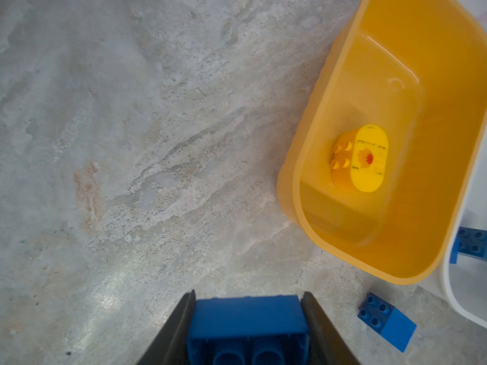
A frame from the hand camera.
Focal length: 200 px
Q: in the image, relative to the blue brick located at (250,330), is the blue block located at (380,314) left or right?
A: right
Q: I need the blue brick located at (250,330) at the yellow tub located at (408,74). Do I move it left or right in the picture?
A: right
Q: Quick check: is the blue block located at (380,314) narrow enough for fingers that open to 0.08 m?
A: yes
